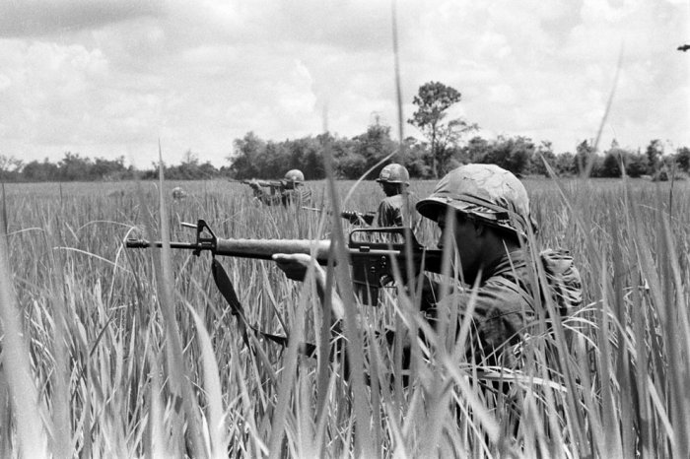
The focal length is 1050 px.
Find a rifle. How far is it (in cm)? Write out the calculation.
Position in the image: (359, 249)
Edges: (128, 240), (439, 261)
Span in the image = √((439 - 128)² + (261 - 240)²) = 312 px
Actual span ≈ 75.1 cm
Distance from the camera = focal length · actual span / span in the image = 1050 · 75.1 / 312 = 252.7 cm
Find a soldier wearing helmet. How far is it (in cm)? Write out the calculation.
Position in the image: (484, 262)
Edges: (274, 256), (579, 295)
Span in the image = √((579 - 274)² + (295 - 256)²) = 307 px
Actual span ≈ 73.1 cm
Distance from the camera = focal length · actual span / span in the image = 1050 · 73.1 / 307 = 250.0 cm
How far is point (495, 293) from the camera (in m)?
2.427
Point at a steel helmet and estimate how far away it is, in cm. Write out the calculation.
Position in the image: (482, 197)
Edges: (434, 189), (528, 205)
Span in the image = √((528 - 434)² + (205 - 189)²) = 95 px
Actual span ≈ 23.2 cm
Distance from the camera = focal length · actual span / span in the image = 1050 · 23.2 / 95 = 256.4 cm
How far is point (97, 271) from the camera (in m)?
3.170
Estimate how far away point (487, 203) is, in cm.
251.5
